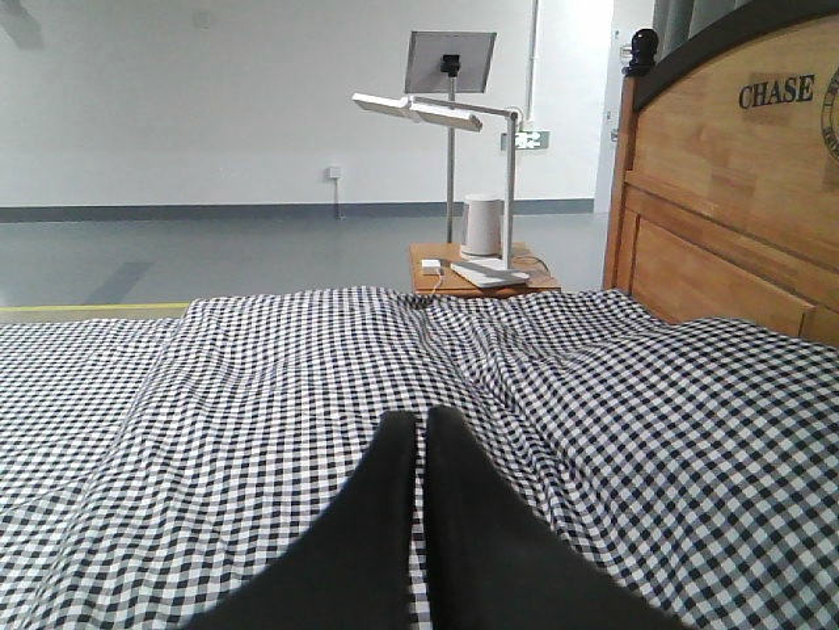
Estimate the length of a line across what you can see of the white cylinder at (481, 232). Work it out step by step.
Real span ≈ 18.2 cm
Edges: (480, 255), (484, 194)
Span in pixels = sqrt((484 - 480)^2 + (255 - 194)^2) = 61 px
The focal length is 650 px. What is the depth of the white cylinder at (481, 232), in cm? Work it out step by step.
Distance from the camera = focal length * real span / span in pixels = 650 * 18.2 / 61 = 193.9 cm
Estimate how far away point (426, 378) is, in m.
1.03
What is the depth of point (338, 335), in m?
1.19
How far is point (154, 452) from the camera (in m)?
0.85
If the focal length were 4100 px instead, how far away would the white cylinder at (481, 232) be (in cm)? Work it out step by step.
Distance from the camera = focal length * real span / span in pixels = 4100 * 18.2 / 61 = 1223.3 cm
